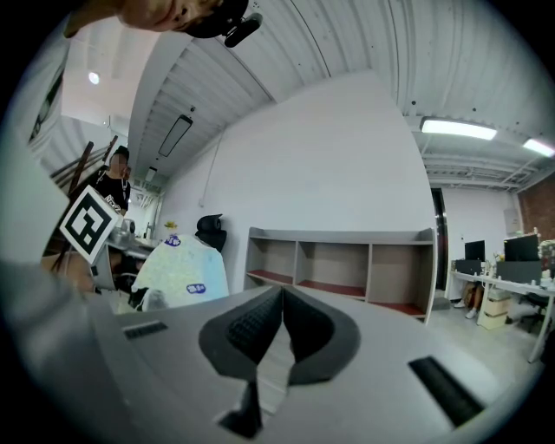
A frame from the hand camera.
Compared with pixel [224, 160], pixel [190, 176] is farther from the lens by 0.570 m.
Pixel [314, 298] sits 0.079 m from the camera.
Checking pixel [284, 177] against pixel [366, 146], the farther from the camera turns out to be pixel [284, 177].
